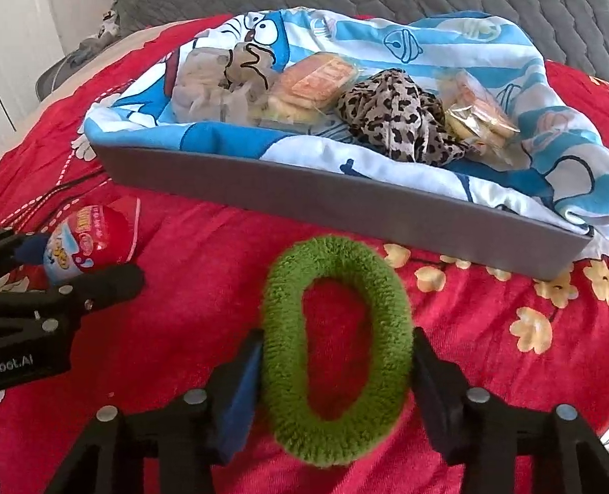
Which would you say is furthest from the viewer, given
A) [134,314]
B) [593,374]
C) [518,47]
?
[518,47]

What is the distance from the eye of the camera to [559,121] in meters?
0.117

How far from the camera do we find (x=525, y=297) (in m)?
0.115

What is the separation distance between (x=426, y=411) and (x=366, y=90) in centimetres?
18.0

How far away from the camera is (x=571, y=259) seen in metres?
0.103

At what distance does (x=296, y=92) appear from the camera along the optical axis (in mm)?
179

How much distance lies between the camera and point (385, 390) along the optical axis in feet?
0.294

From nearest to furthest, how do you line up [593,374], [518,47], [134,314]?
[593,374]
[134,314]
[518,47]

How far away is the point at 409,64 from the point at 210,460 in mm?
312

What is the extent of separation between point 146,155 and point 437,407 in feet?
0.592

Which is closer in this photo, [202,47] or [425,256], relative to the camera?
[425,256]

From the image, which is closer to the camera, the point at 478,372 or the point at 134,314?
the point at 478,372

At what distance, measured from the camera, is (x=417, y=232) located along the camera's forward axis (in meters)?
0.131

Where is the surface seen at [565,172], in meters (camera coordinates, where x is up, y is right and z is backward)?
(0.036, 0.120, -0.105)

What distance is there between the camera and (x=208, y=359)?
118 mm

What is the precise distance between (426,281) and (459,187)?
0.143 feet

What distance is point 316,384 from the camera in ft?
0.351

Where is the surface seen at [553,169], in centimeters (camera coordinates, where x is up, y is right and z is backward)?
(4.0, 12.1, -11.4)

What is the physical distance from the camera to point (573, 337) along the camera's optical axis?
96mm

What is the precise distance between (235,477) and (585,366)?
150 mm

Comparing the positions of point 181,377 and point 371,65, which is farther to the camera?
point 371,65

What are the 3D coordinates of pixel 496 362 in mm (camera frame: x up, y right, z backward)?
(-47, 76, -102)

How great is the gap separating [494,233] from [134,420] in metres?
0.144
